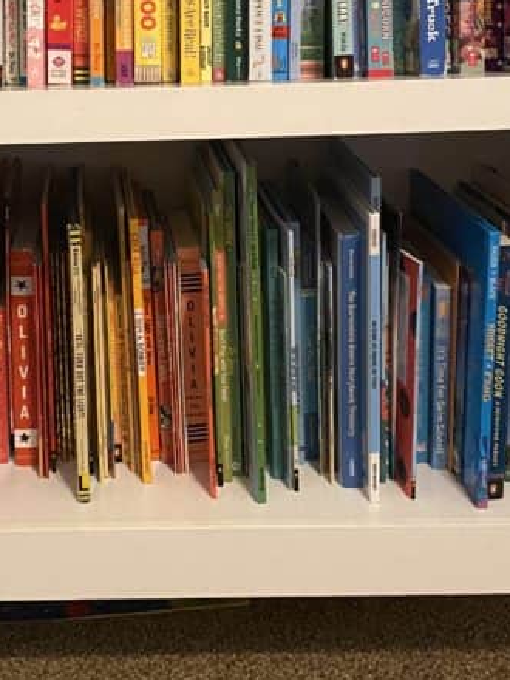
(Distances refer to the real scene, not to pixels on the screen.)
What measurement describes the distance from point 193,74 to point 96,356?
0.28m

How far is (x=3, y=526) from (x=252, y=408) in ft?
0.84

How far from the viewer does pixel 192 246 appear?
1.06 metres

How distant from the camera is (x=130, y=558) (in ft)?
3.21

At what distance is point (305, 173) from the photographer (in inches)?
49.2

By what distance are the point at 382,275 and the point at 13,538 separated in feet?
1.36

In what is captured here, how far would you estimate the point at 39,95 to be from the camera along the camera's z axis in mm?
856

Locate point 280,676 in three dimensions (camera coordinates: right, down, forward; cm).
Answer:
(2, 32, 104)

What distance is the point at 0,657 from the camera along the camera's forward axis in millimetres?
1053

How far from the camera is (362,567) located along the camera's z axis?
100 centimetres

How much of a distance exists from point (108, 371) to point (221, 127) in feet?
0.91

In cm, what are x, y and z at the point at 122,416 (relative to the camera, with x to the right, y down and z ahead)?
(-14, 8, 108)

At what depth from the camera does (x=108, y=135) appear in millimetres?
875

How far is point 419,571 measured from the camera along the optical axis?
1008 mm

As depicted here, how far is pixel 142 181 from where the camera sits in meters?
1.29

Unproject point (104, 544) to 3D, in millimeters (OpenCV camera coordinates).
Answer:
(-138, 184, 971)

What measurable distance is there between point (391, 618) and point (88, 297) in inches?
18.3

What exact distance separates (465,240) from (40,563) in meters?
0.51
